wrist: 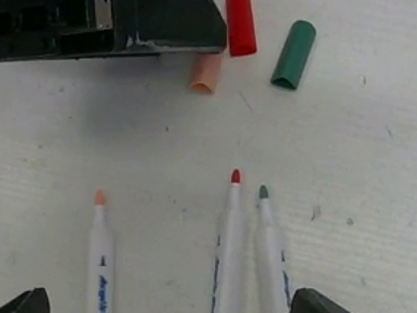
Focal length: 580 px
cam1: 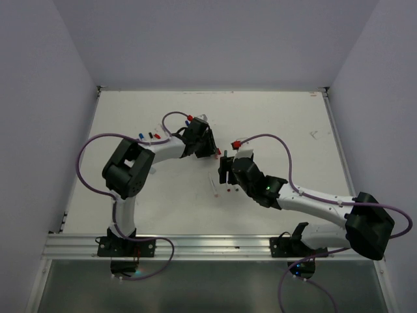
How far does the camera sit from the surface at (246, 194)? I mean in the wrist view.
26.4 cm.

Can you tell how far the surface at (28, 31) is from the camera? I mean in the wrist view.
19.1 cm.

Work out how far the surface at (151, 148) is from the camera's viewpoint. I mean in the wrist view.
27.6 cm.

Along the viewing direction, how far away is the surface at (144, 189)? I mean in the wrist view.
27.0 cm.

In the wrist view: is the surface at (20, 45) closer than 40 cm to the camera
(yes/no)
Yes.

